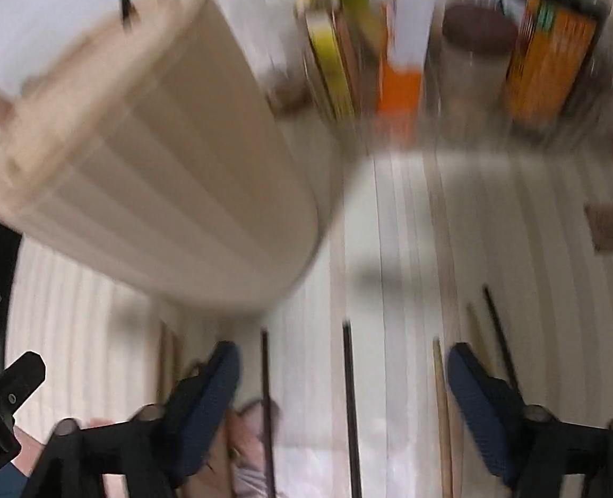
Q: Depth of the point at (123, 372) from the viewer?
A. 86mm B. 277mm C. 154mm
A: B
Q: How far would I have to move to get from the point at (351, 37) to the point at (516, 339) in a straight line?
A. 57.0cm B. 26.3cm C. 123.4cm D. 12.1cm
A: B
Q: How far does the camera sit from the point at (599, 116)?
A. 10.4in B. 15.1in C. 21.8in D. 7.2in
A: D
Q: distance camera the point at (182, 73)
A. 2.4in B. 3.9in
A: B
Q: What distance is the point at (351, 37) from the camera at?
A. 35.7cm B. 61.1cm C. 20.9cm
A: C
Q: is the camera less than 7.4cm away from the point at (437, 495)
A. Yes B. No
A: B
